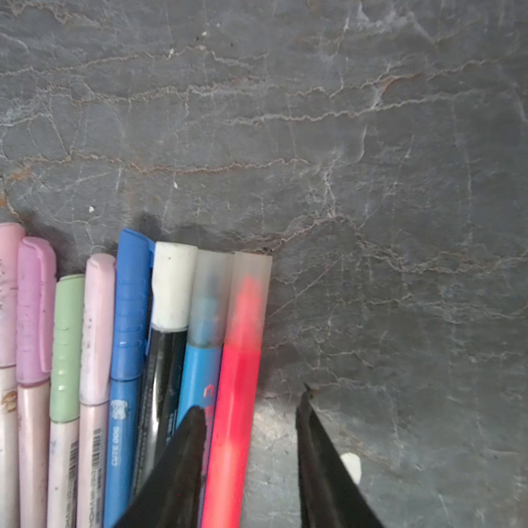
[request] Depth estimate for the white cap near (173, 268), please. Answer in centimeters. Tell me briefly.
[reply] From the viewpoint of this photo, the white cap near (173, 268) is 11.8 centimeters away.
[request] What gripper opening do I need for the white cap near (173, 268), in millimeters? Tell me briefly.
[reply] The breadth of the white cap near (173, 268) is about 16 millimeters.
